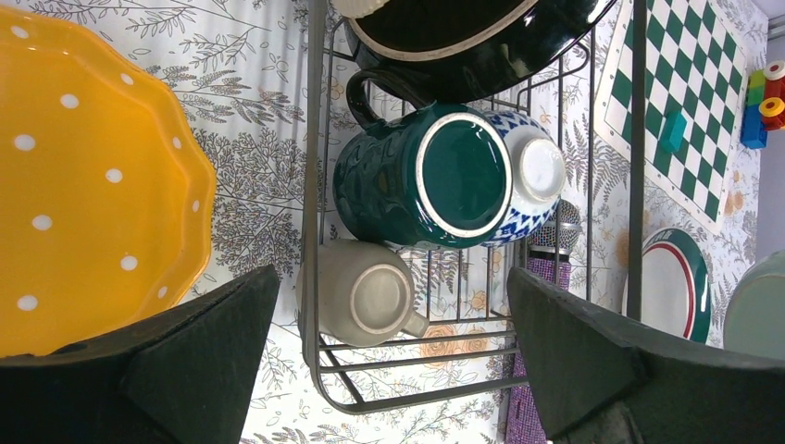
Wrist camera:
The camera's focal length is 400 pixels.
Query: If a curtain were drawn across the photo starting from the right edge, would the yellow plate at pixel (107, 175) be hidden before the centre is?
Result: no
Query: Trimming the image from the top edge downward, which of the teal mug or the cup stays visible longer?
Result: the cup
